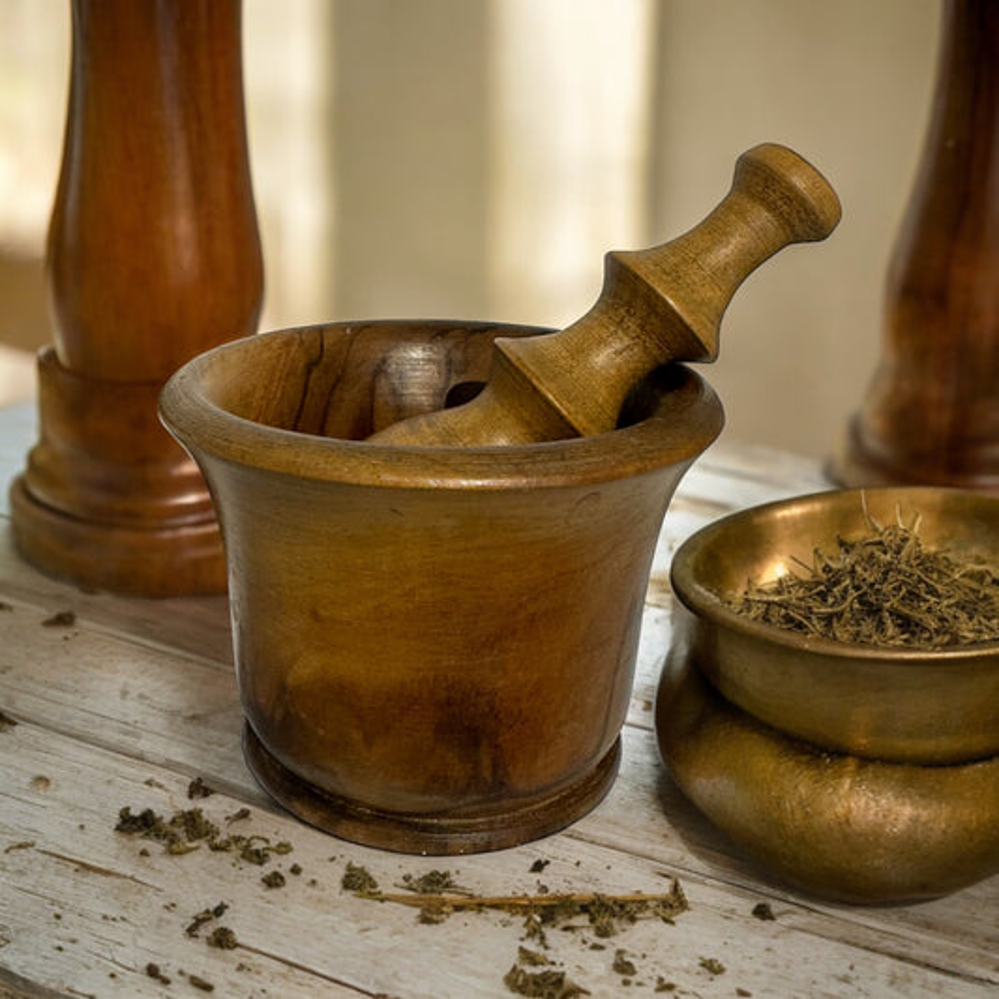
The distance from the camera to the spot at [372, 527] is 44.5 cm.
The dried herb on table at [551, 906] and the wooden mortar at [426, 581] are 7.4 cm apart.
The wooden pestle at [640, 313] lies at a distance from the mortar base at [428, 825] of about 11.7 cm.
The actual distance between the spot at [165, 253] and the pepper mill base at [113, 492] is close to 6.7 cm.
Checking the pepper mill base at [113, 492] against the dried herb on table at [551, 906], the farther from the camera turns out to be the pepper mill base.
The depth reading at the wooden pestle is 48.6 cm.
